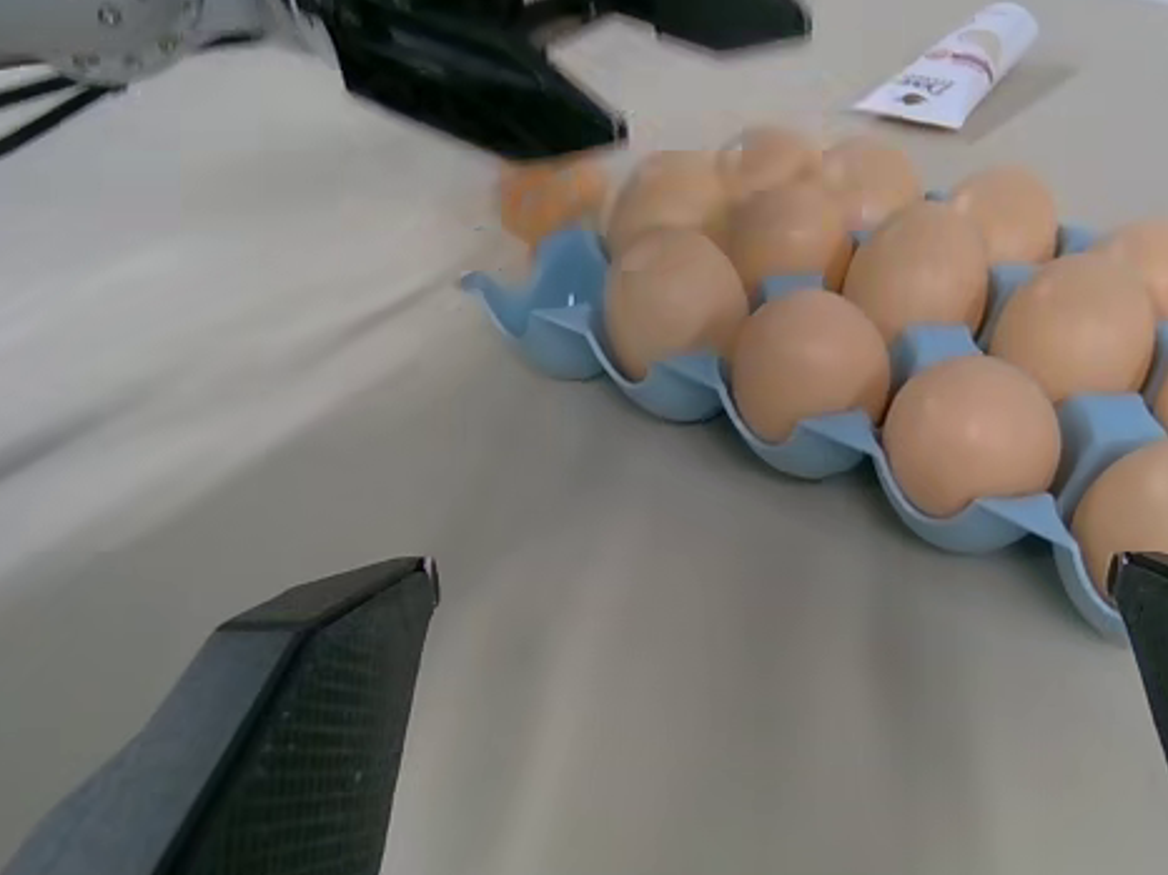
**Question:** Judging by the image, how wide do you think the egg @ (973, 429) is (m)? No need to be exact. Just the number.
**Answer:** 0.04

